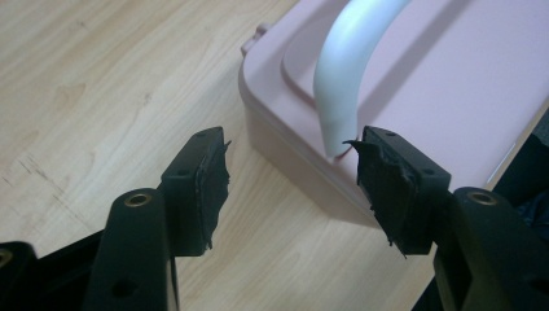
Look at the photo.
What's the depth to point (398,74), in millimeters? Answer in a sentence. The depth of point (398,74) is 192 millimeters.
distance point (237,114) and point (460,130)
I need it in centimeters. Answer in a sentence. The distance of point (237,114) from point (460,130) is about 20.7 centimeters.
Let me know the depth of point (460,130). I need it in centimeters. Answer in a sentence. In this image, the depth of point (460,130) is roughly 18.7 centimeters.
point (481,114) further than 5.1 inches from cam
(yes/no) yes
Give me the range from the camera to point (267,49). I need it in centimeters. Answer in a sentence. The camera is separated from point (267,49) by 18.8 centimeters.
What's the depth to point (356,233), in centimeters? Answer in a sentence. The distance between the lens and point (356,233) is 29.6 centimeters.
